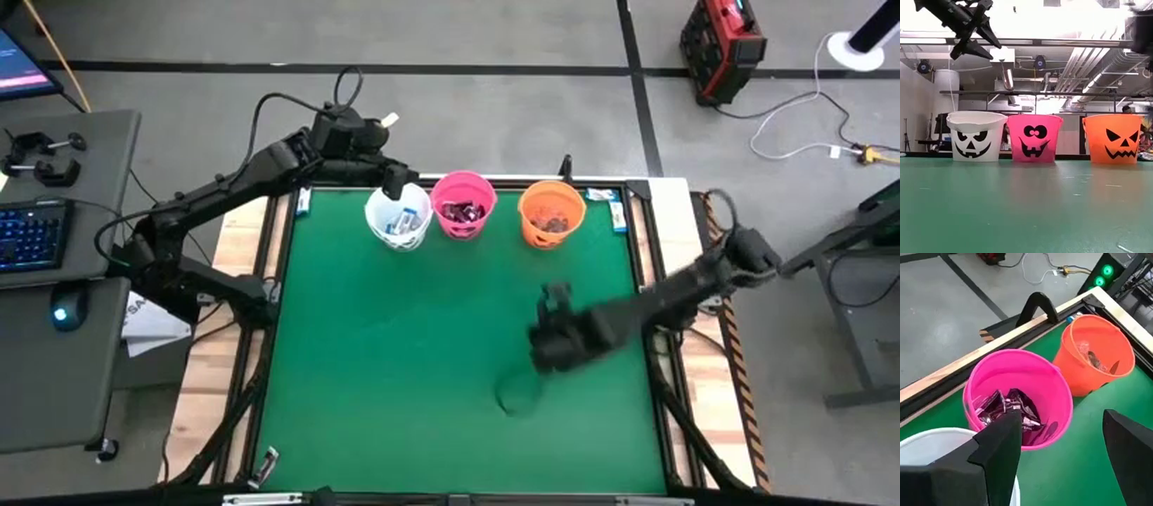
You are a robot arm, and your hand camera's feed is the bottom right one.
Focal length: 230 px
hmm, the pink bucket @ (1018, 394)... left of my hand or right?
Answer: Left
hmm, the white bucket @ (924, 450)... left of my hand or right?
Answer: Left
hmm, the orange bucket @ (1096, 351)... left of my hand or right?
Answer: Right
How far must you still advance to be level with the orange bucket @ (1096, 351)?
Answer: Around 409 mm
